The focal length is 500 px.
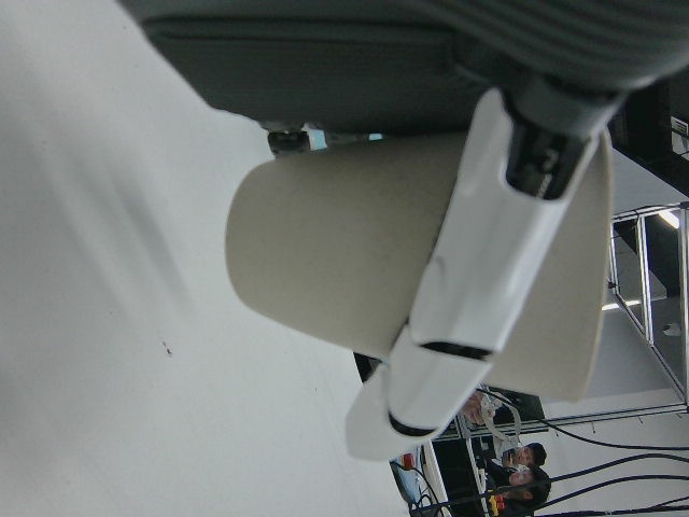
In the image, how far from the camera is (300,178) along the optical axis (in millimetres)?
128

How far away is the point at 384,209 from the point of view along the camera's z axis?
0.111 m

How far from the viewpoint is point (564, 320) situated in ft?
0.323

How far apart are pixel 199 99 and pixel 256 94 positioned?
0.336 meters

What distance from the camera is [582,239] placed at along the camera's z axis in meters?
0.094

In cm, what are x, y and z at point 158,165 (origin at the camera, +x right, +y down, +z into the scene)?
(-12.3, -5.9, 32.5)

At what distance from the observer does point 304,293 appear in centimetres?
12.4

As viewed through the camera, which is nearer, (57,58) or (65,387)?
(65,387)

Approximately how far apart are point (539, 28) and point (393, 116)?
0.138 feet

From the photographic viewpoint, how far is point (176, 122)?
35.6cm

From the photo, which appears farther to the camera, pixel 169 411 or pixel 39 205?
pixel 169 411

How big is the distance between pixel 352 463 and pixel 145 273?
0.382 meters

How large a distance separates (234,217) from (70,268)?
14.5cm

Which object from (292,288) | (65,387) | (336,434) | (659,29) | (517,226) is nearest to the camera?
(659,29)

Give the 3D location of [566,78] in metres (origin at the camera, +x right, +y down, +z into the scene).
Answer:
(0.027, -0.022, 0.061)

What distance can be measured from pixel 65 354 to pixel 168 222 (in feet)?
0.389

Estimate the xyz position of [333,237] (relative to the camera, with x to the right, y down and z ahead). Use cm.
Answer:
(-0.3, -0.4, 11.7)

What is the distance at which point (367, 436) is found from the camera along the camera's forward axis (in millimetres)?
115

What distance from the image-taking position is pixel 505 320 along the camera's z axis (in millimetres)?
82

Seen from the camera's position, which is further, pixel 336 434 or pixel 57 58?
pixel 336 434

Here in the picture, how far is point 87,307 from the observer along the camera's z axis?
245 millimetres

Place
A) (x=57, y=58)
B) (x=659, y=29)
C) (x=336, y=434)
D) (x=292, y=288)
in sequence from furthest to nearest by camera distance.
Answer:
(x=336, y=434)
(x=57, y=58)
(x=292, y=288)
(x=659, y=29)
